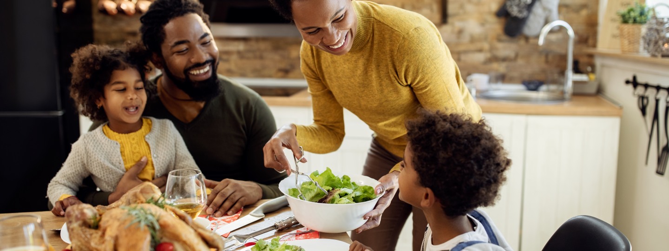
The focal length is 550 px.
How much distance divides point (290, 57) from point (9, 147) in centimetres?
164

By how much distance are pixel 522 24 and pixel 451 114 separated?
2142 mm

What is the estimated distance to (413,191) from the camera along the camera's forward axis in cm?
115

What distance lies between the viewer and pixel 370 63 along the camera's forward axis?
150cm

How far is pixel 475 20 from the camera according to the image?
317 cm

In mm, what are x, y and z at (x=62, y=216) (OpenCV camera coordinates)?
(-662, 221, 1342)

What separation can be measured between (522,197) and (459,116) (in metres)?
1.70

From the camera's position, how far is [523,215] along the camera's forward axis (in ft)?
8.90

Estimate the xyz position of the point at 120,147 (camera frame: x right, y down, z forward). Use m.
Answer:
(-0.63, 0.06, 1.62)

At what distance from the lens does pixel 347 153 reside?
2826 millimetres

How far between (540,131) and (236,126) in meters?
1.54

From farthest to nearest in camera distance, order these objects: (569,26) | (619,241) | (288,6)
(569,26)
(288,6)
(619,241)

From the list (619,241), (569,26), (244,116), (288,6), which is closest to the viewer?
(619,241)

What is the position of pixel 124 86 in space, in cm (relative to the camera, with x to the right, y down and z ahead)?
(-62, -12, 163)

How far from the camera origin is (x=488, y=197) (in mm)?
1099

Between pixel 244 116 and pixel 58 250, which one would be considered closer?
pixel 58 250

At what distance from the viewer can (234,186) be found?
4.67 feet

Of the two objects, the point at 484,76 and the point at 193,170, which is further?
the point at 484,76

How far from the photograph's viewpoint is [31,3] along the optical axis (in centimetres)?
289

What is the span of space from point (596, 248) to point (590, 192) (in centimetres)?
165

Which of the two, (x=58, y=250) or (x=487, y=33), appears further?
(x=487, y=33)

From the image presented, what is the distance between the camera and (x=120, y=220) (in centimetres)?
86

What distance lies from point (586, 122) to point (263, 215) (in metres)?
1.86
